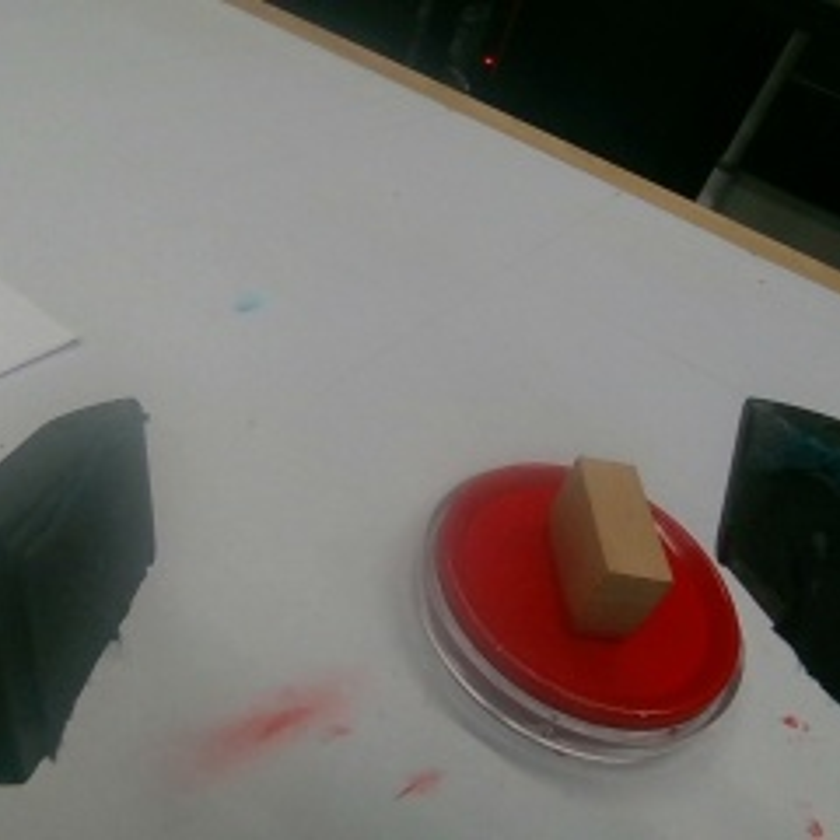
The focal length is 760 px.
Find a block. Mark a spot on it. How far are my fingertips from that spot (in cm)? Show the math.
Where the fingertips would meet: pixel (436, 464), depth ≈ 11.2 cm
Block: pixel (607, 544), depth ≈ 16.1 cm
Forward = object depth - fingertip depth = 16.1 - 11.2 = 4.9 cm
Right of the fingertips ≈ 4.0 cm
Down from the fingertips ≈ 2.0 cm
Total distance = √(forward² + right² + down²) = √(4.9² + 4.0² + 2.0²) = 6.6 cm
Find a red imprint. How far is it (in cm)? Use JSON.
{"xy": [421, 785], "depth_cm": 15.3}
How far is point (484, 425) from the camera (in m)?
0.245
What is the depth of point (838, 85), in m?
1.421
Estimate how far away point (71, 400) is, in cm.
20.9
